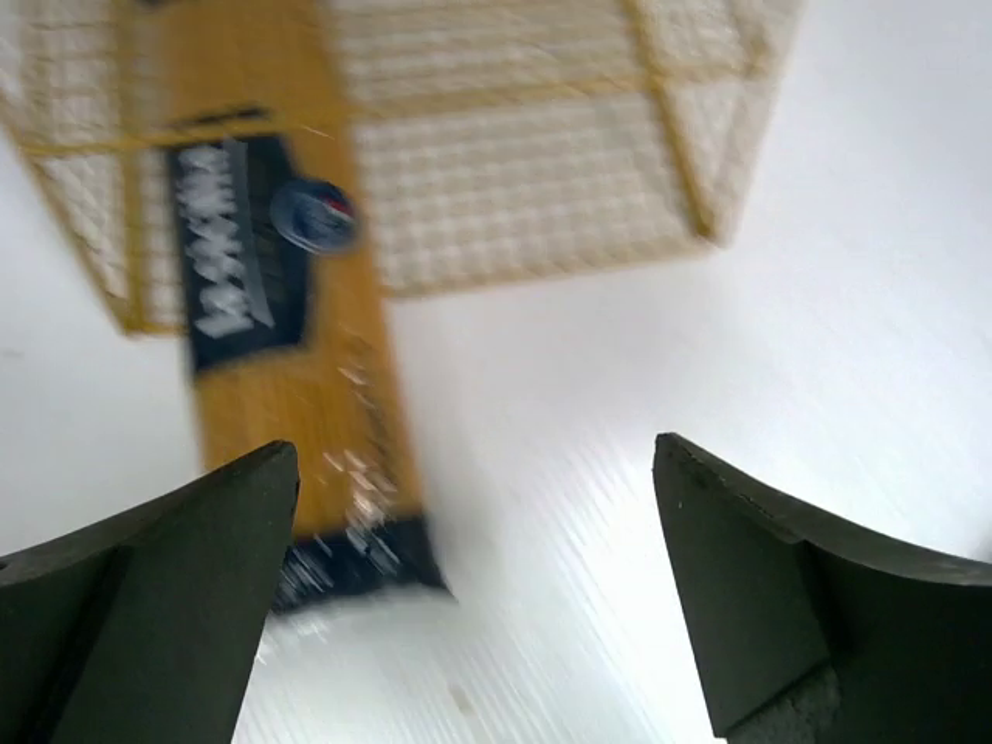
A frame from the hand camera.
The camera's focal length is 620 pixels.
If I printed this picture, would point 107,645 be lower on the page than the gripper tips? Yes.
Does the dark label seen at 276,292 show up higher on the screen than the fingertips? Yes.
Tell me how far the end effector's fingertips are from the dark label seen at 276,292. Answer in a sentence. Measured from the fingertips, the dark label seen at 276,292 is 11.8 centimetres away.
